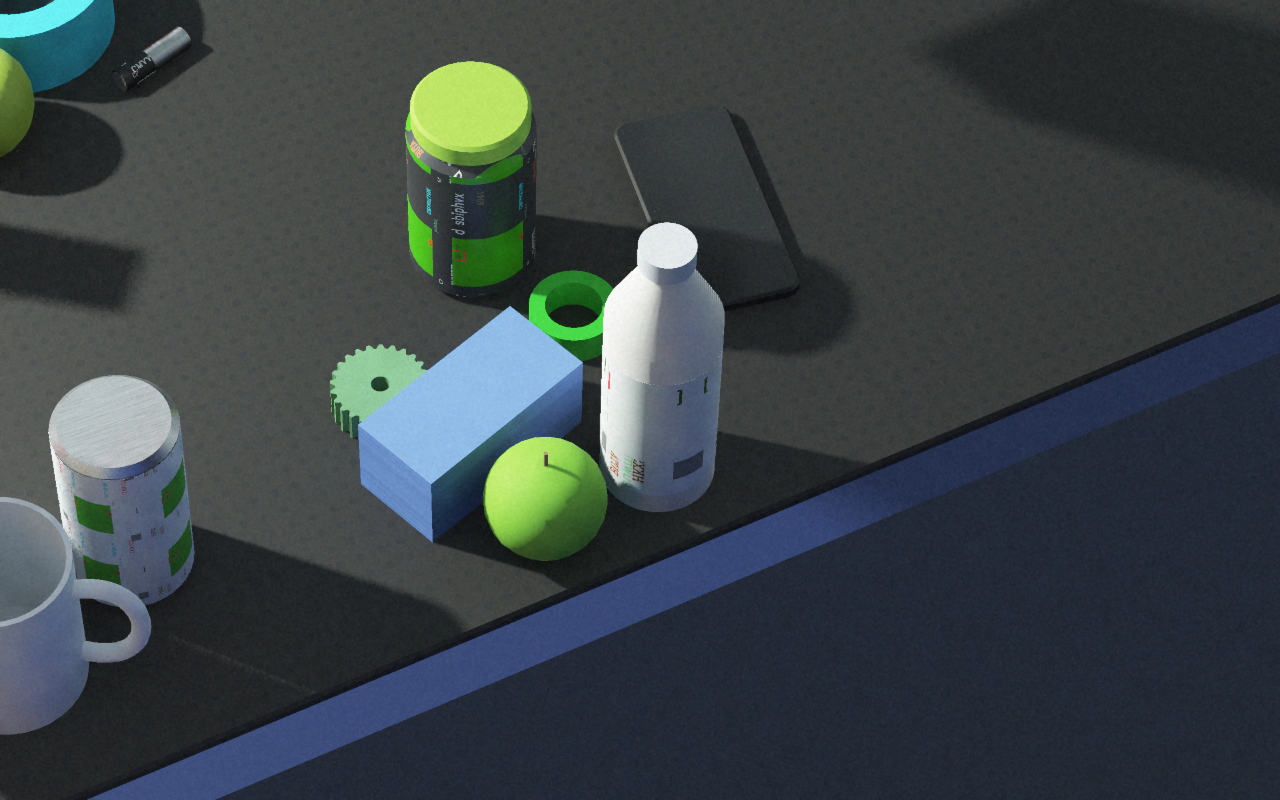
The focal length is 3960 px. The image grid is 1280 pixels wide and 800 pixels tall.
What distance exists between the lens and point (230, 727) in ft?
6.658

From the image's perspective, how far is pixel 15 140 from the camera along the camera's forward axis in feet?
7.328

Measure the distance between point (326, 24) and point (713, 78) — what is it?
231 millimetres

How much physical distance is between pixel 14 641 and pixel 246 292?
316mm

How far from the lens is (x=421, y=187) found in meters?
2.142

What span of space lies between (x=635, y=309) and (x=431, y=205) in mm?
186

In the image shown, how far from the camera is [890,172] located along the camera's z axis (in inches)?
89.34

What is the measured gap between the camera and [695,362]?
202.3 centimetres

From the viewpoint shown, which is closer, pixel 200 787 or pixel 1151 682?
pixel 200 787

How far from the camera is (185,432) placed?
2.143 m

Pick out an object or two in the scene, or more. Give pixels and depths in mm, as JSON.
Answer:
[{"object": "mug", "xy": [55, 628], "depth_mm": 1974}, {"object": "phone", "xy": [710, 200], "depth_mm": 2242}]

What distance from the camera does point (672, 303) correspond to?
200.1 cm

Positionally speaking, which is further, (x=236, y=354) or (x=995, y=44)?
(x=995, y=44)

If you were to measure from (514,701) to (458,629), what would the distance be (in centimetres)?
65.0

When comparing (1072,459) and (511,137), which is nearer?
(1072,459)

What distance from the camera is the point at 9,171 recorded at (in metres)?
2.253

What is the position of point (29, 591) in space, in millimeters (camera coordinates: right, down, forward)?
(-317, 99, 2054)

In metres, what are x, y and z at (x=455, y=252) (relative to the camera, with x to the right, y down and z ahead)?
(-0.101, -0.081, 2.169)
